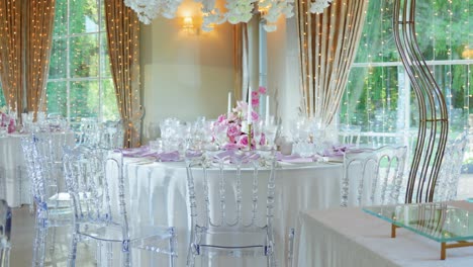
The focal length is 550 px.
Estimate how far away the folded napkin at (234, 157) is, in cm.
352.7
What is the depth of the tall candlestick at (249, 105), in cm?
392.0
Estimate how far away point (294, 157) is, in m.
3.998
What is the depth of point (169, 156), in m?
3.937
